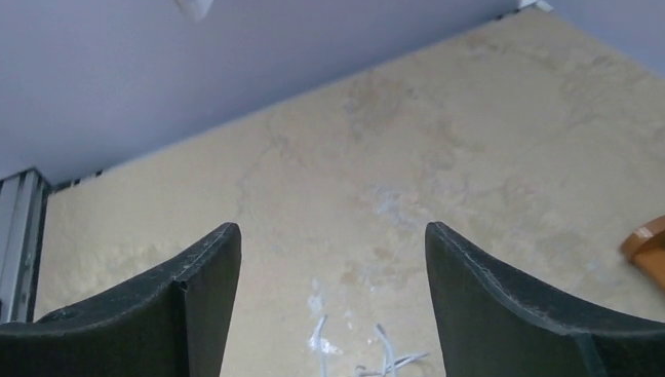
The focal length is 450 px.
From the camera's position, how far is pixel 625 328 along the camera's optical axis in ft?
0.200

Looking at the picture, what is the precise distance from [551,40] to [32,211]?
68.2 cm

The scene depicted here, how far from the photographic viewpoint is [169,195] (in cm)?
50.9

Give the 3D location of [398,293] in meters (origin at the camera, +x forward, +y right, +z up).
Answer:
(0.375, 0.056, -0.088)

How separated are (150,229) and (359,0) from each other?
38.6cm

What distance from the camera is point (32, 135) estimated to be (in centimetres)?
55.4

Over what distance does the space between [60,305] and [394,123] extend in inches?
15.63

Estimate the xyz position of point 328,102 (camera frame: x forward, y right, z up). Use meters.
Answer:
(0.567, -0.005, 0.110)

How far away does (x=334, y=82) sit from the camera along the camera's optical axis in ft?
1.949

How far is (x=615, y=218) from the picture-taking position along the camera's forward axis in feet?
1.252

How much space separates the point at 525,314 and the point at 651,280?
1.133 feet

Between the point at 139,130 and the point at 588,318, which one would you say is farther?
the point at 139,130

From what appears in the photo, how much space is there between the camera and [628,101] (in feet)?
1.540

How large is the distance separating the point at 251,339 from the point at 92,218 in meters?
0.264

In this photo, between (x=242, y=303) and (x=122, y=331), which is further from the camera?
(x=242, y=303)

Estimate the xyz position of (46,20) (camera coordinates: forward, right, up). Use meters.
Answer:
(0.475, -0.307, 0.181)

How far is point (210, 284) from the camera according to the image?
0.373ft

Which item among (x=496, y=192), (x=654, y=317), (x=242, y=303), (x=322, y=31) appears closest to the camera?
(x=654, y=317)

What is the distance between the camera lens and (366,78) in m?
0.586

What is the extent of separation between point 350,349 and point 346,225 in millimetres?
122

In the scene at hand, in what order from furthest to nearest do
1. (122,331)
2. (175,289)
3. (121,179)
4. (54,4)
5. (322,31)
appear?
1. (322,31)
2. (121,179)
3. (54,4)
4. (175,289)
5. (122,331)

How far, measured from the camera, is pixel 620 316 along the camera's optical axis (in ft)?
0.237

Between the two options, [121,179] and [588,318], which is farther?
[121,179]
